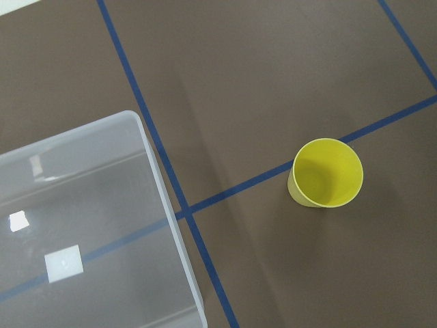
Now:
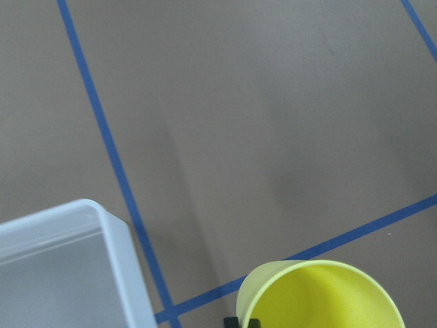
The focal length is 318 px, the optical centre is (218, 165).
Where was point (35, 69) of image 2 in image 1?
[79, 43]
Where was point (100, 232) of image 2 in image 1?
[133, 156]
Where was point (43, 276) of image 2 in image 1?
[92, 188]
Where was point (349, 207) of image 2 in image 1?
[321, 131]
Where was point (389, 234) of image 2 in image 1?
[352, 150]
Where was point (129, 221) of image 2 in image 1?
[154, 148]
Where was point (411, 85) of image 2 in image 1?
[368, 39]
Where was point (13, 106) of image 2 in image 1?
[64, 70]
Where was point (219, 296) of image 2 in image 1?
[223, 199]
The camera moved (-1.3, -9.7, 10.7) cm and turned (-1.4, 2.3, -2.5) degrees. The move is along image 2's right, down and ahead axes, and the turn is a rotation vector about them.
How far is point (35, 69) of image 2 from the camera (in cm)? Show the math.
In image 1: (79, 43)
Lens distortion: small
With the camera's turn undone = (79, 43) rotated by (1.4, -2.3, 2.5) degrees = (68, 25)
Shift in y = 25 − 69 = -44 px
Pixels from centre = 25 − 165 = -140 px
Depth = (focal length × move down − pixels from centre × move ahead) ÷ shift = (318 × (-9.7) − (-140) × 10.7) ÷ (-44) = (-3084.6 − (-1498)) ÷ (-44) = -1586.6 ÷ (-44) = 36.1 cm
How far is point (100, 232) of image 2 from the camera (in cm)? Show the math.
In image 1: (133, 156)
Lens distortion: small
With the camera's turn undone = (133, 156) rotated by (1.4, -2.3, 2.5) degrees = (120, 144)
Shift in y = 144 − 232 = -88 px
Pixels from centre = 144 − 165 = -21 px
Depth = (focal length × move down − pixels from centre × move ahead) ÷ shift = (318 × (-9.7) − (-21) × 10.7) ÷ (-88) = (-3084.6 − (-224.7)) ÷ (-88) = -2859.9 ÷ (-88) = 32.5 cm
